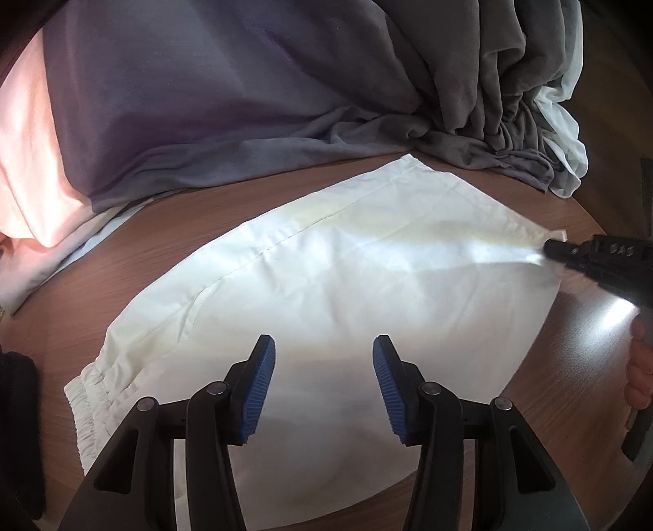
At what distance from the camera does the spot at column 453, row 403 appear? Answer in a sentence.
The spot at column 453, row 403 is at a depth of 0.065 m.
At what distance from the camera does the spot at column 469, row 208 appear? Answer in a sentence.
The spot at column 469, row 208 is at a depth of 0.218 m.
At what distance from the camera does the spot at column 185, row 217 appear? Answer in a sentence.
The spot at column 185, row 217 is at a depth of 0.255 m.
At what distance from the camera does the spot at column 327, row 454 appear? Answer in a sentence.
The spot at column 327, row 454 is at a depth of 0.112 m.
At what distance from the camera does the spot at column 262, row 280 appear? Answer in a sentence.
The spot at column 262, row 280 is at a depth of 0.173 m.
At what distance from the camera does the spot at column 201, row 218 appear? Answer in a sentence.
The spot at column 201, row 218 is at a depth of 0.250 m.
